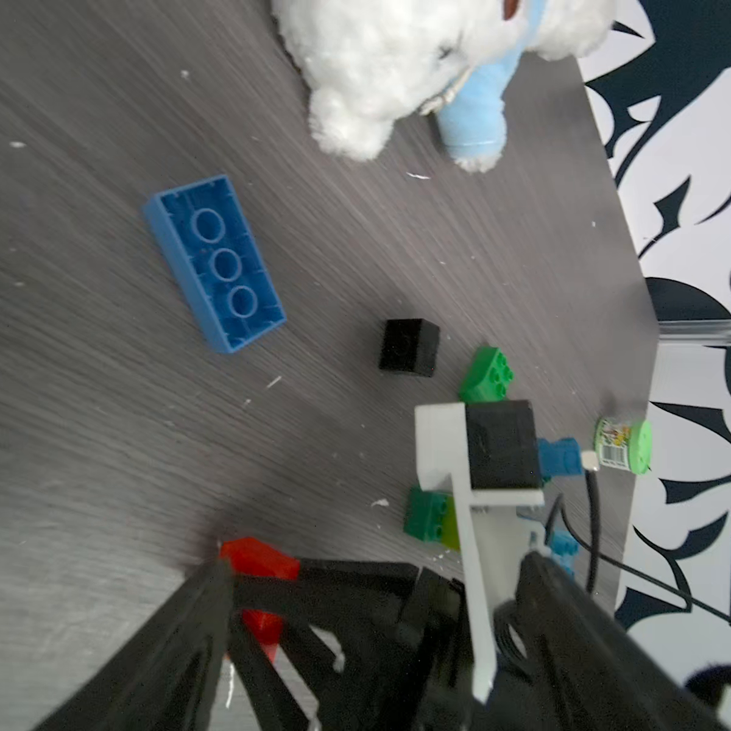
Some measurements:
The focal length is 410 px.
Operator question: how far should I jog the arm left/right and up/down to center on the small blue brick at (x=195, y=217)? Left by 70 millimeters; up by 59 millimeters
How far forward until the jaws are level with the small blue brick at (x=195, y=217)? 106 millimeters
